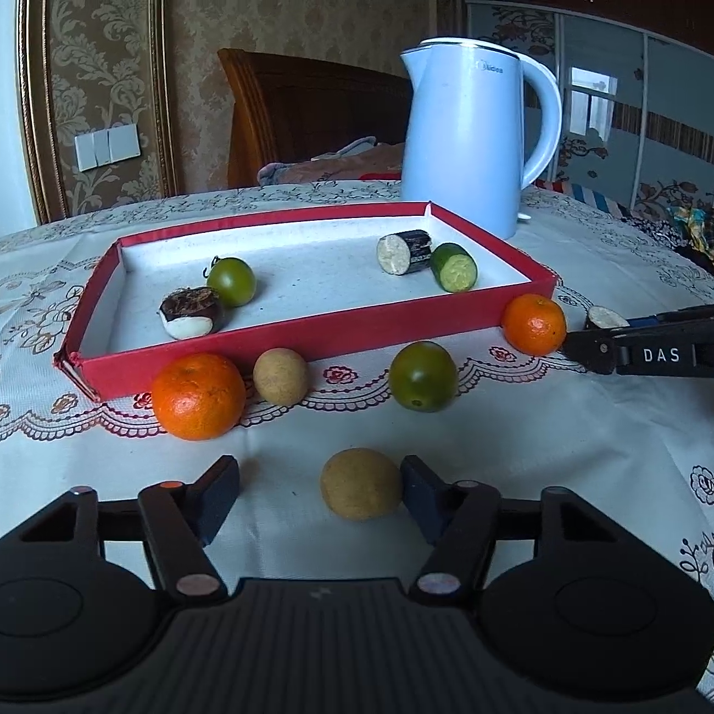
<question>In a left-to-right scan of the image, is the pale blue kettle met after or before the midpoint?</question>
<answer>after</answer>
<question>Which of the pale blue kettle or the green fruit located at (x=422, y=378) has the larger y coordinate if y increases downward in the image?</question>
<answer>the green fruit</answer>
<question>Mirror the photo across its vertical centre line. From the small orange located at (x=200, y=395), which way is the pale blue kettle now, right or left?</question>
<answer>left</answer>
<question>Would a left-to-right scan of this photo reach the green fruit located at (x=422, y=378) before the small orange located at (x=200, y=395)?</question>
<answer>no</answer>
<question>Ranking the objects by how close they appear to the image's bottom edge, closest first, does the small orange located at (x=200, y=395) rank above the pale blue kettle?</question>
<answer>yes</answer>
